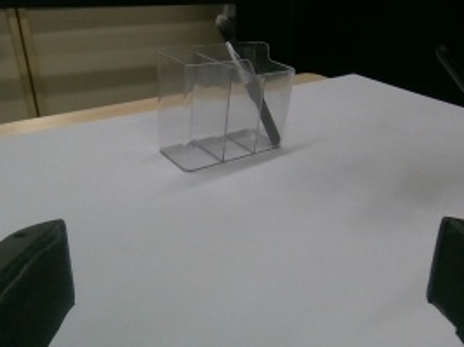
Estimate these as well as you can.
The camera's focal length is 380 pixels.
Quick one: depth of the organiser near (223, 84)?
About 0.330 meters.
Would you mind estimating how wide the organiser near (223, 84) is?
About 0.132 meters.
